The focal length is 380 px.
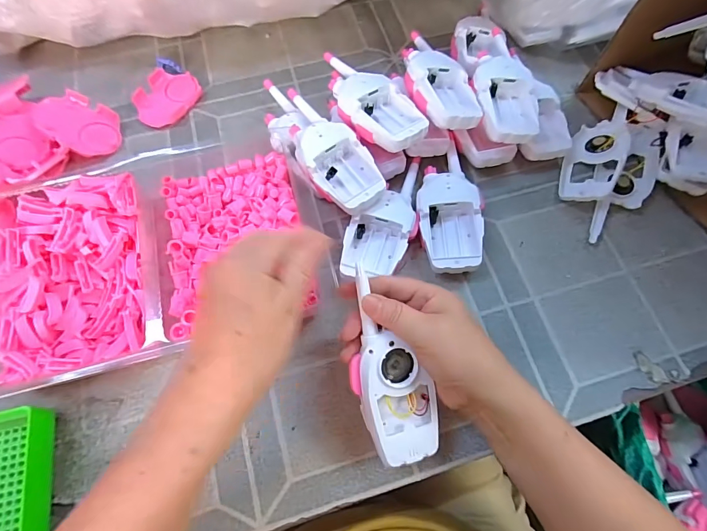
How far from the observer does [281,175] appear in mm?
402

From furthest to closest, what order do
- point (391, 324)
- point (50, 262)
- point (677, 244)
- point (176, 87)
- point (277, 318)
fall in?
point (176, 87), point (677, 244), point (50, 262), point (391, 324), point (277, 318)

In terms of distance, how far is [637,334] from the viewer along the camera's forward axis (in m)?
0.37

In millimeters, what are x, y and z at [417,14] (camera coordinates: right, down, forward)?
(93, -364, 545)

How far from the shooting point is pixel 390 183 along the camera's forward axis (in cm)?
42.4

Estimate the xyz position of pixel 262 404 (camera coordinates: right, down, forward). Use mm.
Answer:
(-84, 128, 348)

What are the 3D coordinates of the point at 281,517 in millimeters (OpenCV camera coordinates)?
(-60, 211, 316)

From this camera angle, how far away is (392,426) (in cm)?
30.0

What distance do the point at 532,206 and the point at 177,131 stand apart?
431 millimetres

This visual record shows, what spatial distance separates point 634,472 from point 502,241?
0.28 m

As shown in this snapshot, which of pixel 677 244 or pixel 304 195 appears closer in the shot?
pixel 304 195

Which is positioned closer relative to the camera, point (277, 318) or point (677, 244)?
point (277, 318)

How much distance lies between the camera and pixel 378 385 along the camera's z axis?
0.963 ft

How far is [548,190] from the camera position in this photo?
42.7cm

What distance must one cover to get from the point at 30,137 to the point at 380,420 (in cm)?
48.8

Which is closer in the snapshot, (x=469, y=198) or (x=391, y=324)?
(x=391, y=324)

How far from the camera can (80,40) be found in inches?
18.53

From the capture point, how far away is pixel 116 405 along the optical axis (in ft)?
1.13

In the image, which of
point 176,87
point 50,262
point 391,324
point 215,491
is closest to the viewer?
point 391,324

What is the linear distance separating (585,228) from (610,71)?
203mm

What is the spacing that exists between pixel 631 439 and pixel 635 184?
28.4cm

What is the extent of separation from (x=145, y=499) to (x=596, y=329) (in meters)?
0.40

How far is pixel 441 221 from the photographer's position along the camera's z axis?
1.309 feet
